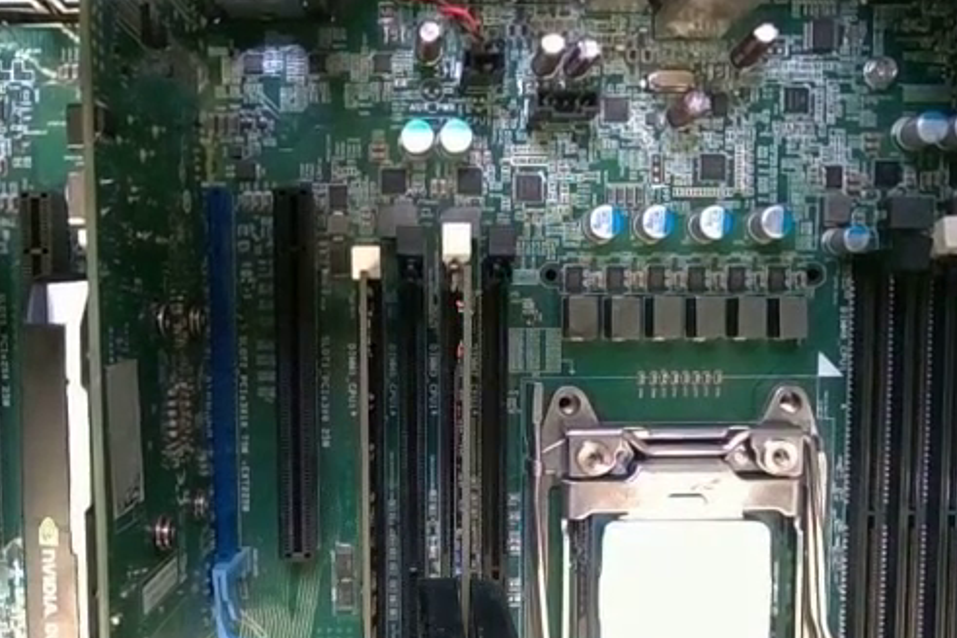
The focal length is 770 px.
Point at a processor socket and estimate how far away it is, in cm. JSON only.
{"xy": [683, 574], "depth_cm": 18.9}
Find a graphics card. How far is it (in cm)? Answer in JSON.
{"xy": [53, 535], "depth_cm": 12.4}
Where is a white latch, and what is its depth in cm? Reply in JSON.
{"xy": [457, 244], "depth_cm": 17.3}
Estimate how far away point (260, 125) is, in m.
0.189
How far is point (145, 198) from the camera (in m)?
0.141
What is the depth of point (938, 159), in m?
0.190
